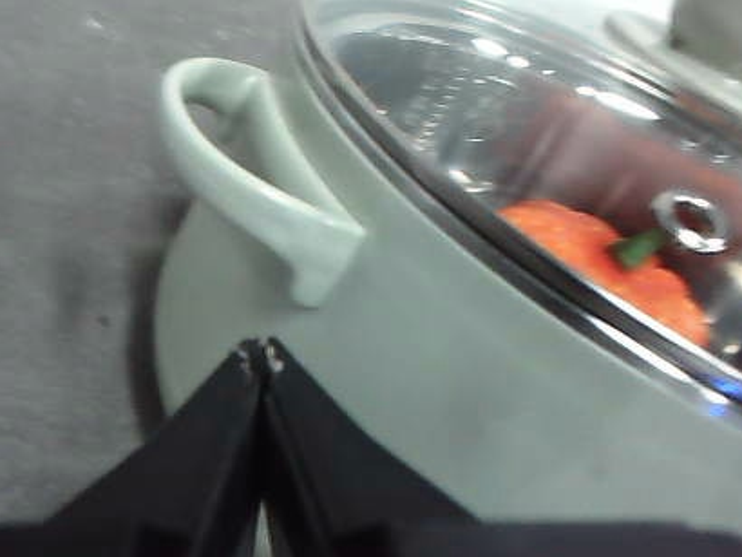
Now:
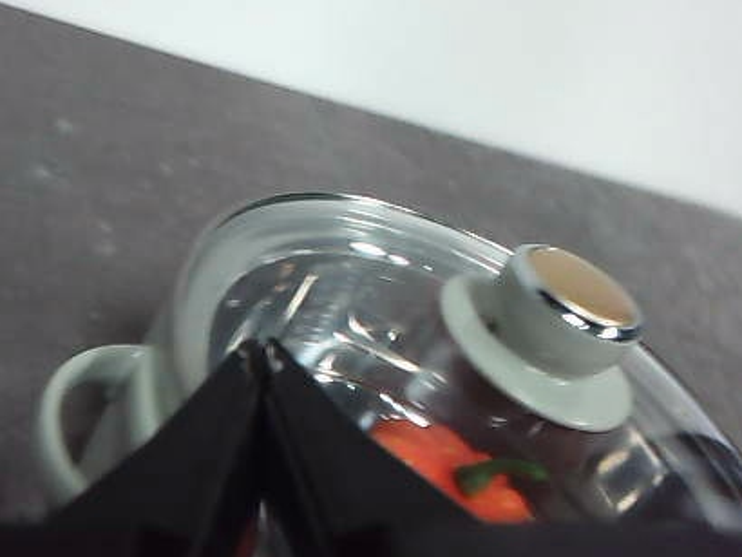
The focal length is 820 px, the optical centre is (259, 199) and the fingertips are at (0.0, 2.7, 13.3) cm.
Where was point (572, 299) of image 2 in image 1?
out of view
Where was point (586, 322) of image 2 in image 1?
out of view
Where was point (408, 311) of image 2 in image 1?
[530, 112]
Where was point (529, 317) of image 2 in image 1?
[733, 12]
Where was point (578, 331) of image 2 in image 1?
out of view
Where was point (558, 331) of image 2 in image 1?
out of view
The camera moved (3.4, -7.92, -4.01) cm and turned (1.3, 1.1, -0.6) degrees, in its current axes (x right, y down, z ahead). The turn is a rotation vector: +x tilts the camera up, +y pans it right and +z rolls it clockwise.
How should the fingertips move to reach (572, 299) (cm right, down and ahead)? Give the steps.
Match in image 1: out of view, so can't triangulate
Depth by eye ≈ 25.5 cm
Right of the camera = (x - centre x) * depth / focal length = (572 - 259) * 25.5 / 820 = 9.7 cm
Down from the camera = (y - centre y) * depth / focal length = (299 - 199) * 25.5 / 820 = 3.1 cm
From the fingertips = (right, down, depth) - fingertips = (9.7, 3.1, 25.5) - (0.0, 2.7, 13.3) = (9.7, 0.4, 12.2) cm
Between the fingers? no
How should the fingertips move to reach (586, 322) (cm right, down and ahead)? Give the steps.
Match in image 1: out of view, so can't triangulate
Depth by eye ≈ 24.9 cm
Right of the camera = (x - centre x) * depth / focal length = (586 - 259) * 24.9 / 820 = 9.9 cm
Down from the camera = (y - centre y) * depth / focal length = (322 - 199) * 24.9 / 820 = 3.7 cm
From the fingertips = (right, down, depth) - fingertips = (9.9, 3.7, 24.9) - (0.0, 2.7, 13.3) = (9.9, 1.0, 11.6) cm
Between the fingers? no
